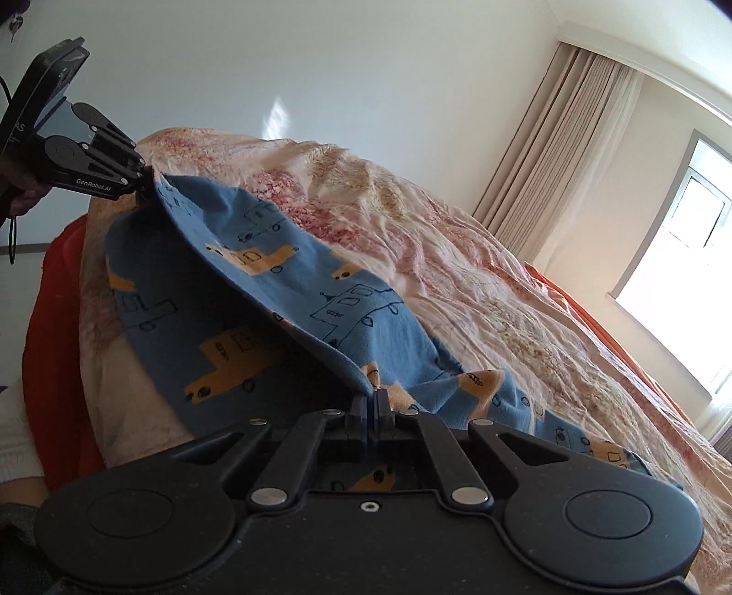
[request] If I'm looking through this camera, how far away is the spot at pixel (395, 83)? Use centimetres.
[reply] 156 cm
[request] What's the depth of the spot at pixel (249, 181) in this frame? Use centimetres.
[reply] 47 cm
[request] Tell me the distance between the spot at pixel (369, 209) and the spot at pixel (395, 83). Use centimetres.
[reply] 148 cm
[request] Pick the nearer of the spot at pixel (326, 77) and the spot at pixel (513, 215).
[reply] the spot at pixel (326, 77)
